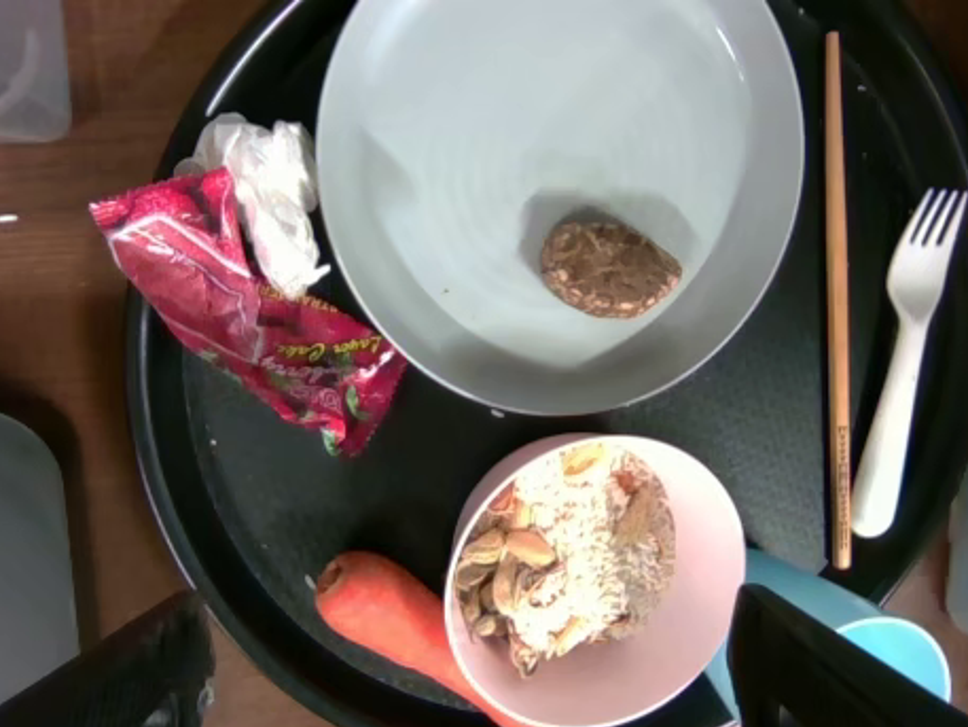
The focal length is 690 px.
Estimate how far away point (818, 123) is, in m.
0.287
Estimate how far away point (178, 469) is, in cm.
25.2
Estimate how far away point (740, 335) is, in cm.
30.1
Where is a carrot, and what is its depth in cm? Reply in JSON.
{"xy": [378, 607], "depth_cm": 25.6}
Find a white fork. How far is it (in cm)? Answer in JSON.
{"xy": [920, 266], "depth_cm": 30.3}
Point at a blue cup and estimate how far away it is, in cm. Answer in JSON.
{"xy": [890, 636], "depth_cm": 25.8}
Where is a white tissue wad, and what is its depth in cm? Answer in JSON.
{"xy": [265, 155], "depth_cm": 21.9}
